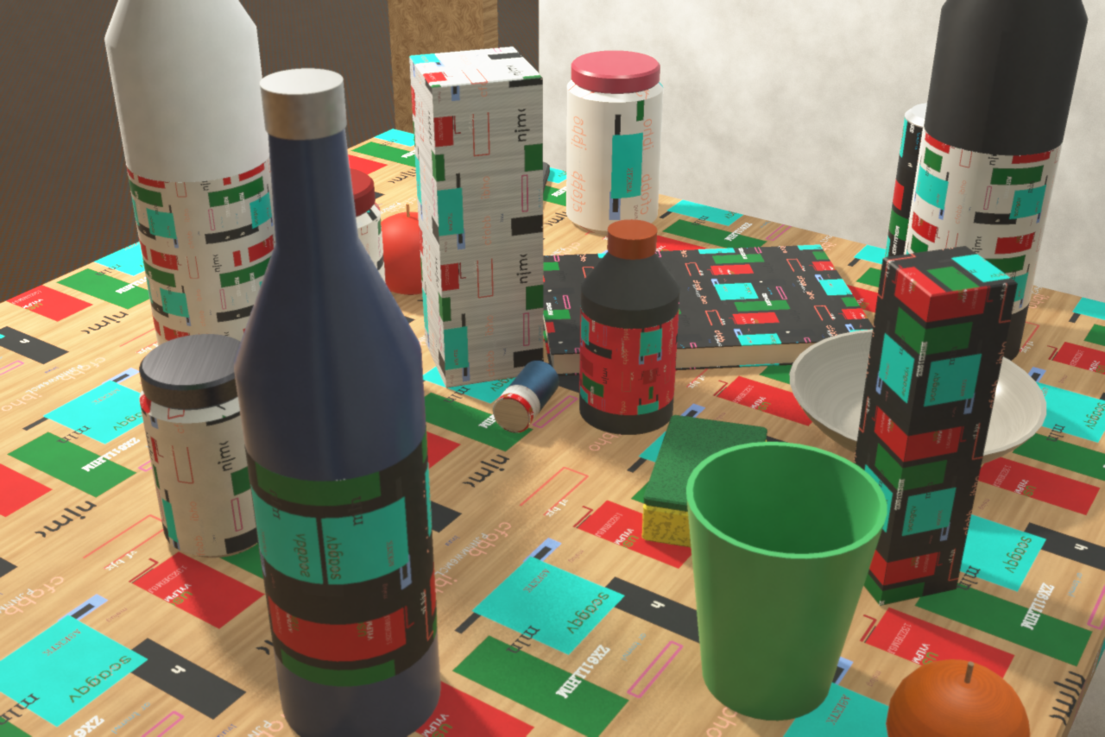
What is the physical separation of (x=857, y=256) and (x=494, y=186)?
372 mm

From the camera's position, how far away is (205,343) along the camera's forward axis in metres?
0.694

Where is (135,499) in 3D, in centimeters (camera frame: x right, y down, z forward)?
(-24.4, 7.7, 76.1)

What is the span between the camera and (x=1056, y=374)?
88.7cm

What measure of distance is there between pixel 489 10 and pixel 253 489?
2.610 meters

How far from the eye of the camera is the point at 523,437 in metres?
0.818

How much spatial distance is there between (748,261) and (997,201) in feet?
0.716

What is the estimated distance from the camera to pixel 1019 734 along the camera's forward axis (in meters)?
0.545

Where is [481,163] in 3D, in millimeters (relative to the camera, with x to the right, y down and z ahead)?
(-44, -126, 799)

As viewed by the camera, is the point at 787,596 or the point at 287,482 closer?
the point at 287,482

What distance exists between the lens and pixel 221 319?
82.4 centimetres

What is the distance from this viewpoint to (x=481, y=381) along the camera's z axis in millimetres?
876

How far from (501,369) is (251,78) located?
24.8cm

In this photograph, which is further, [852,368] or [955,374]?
[852,368]

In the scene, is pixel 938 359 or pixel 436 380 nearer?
pixel 938 359

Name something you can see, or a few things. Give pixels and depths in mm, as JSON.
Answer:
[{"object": "box", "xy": [930, 411], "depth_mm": 622}, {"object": "cup", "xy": [773, 597], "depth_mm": 560}]

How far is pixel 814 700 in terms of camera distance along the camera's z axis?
1.998 feet

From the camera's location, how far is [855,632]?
662mm
